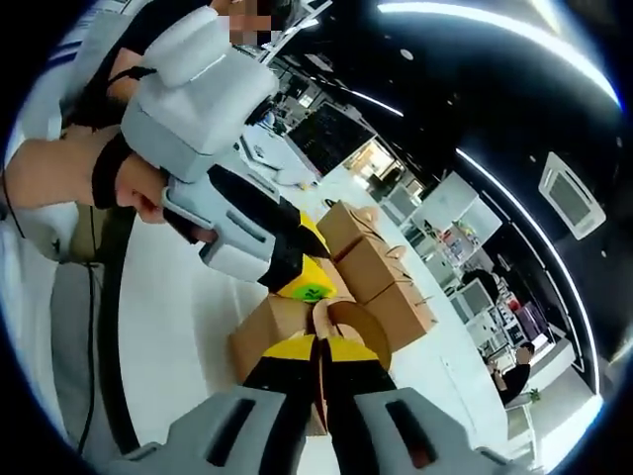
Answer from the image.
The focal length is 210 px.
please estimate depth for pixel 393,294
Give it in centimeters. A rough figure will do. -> 30 centimeters
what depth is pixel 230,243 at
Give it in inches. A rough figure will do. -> 4 inches
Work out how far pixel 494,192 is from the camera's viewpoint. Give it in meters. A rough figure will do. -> 3.55 meters
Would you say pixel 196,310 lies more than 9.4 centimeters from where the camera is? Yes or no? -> yes
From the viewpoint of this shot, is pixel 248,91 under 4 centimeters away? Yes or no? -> no
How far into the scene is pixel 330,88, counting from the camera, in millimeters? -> 4460 millimeters
